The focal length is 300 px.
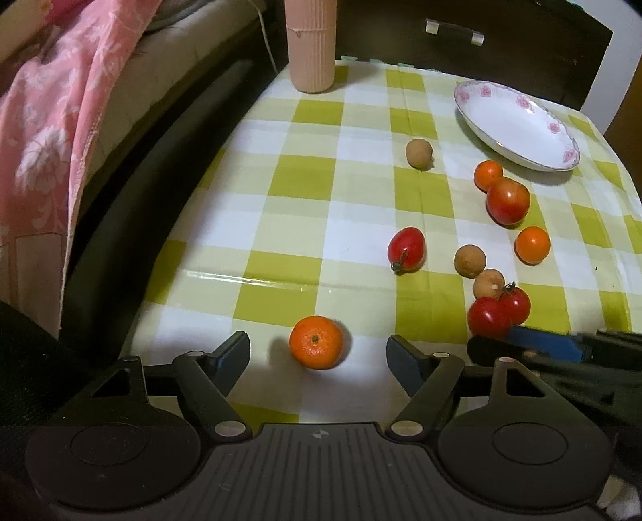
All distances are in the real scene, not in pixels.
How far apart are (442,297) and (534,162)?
0.189m

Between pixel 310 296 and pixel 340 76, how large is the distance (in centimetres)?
33.2

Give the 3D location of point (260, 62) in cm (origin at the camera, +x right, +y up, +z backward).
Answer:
(-8.7, 30.5, -35.6)

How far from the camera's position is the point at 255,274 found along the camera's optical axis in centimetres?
21.7

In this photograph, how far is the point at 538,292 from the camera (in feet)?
0.684

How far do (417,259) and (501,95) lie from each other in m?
0.330

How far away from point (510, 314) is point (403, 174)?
16.1 cm

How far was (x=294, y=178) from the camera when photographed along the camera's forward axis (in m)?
0.263

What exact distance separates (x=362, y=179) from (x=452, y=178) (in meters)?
0.094

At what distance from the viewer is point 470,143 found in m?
0.296

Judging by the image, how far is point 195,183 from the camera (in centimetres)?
25.7

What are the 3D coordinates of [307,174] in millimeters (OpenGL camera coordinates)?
(-12, 89, -266)

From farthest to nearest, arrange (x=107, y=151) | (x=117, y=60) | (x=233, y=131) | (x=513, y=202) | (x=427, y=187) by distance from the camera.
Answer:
(x=233, y=131) → (x=427, y=187) → (x=513, y=202) → (x=107, y=151) → (x=117, y=60)

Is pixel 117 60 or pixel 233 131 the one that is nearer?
pixel 117 60

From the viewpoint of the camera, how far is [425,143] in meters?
0.259

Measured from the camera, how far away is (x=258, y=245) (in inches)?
9.01

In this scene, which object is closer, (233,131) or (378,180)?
(378,180)

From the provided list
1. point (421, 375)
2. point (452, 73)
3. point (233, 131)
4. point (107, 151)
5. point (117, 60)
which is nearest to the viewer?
point (421, 375)

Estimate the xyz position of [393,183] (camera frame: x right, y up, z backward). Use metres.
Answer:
(0.068, 0.081, -0.262)

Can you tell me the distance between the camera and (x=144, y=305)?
20.3cm

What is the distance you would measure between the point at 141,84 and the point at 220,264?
16.3 cm

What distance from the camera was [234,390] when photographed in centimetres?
17.8

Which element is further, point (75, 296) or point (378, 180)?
point (378, 180)
